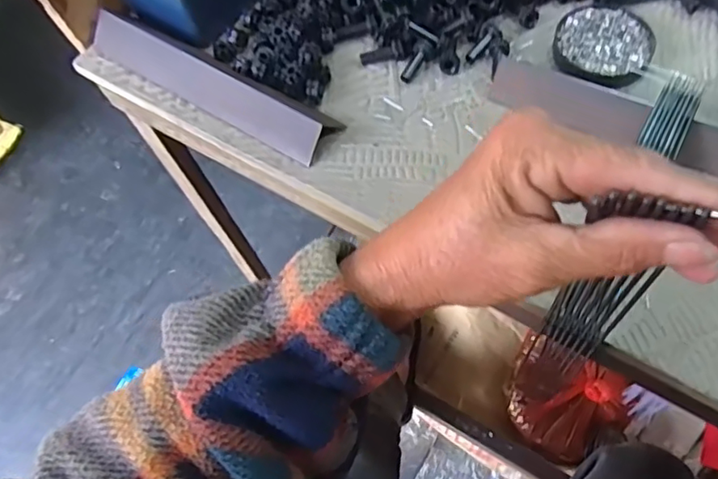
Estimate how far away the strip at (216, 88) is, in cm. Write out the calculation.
Edges: (96, 28), (318, 142)
Real size ~ 20.7 cm
Size in the image = sqrt((318 - 96)**2 + (142 - 28)**2) = 250 px
Focal length ~ 570 px
Depth = focal length * real size / size in the image = 570 * 20.7 / 250 = 47.2 cm
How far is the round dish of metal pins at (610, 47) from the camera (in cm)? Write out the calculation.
Edges: (551, 47), (655, 47)
Real size ~ 9.1 cm
Size in the image = 655 - 551 = 104 px
Depth = focal length * real size / size in the image = 570 * 9.1 / 104 = 49.9 cm
